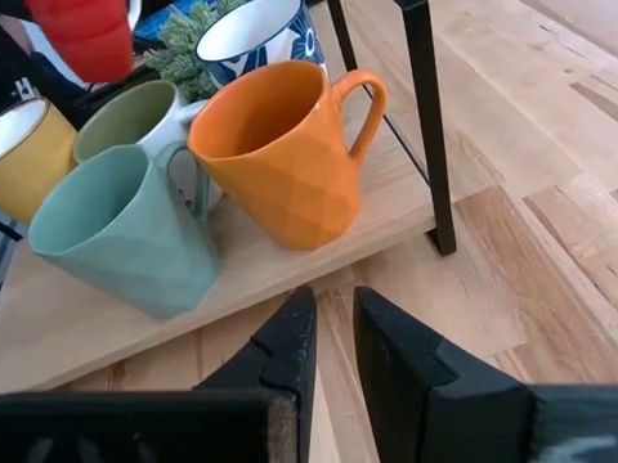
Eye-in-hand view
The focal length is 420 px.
What is the distance between pixel 447,95 and pixel 180,353, measured point to point, in inches? Just the number.
Answer:
13.2
What is the distance between pixel 411,189 and pixel 276,79, measured point to point, in inches? Just the number.
Answer:
4.6
What is the distance between pixel 487,183 and pixel 122,367, measured point to point, in inches? Just the number.
Answer:
13.0
Determine whether pixel 411,189 or pixel 180,353 is closer to the camera.
Answer:
pixel 411,189
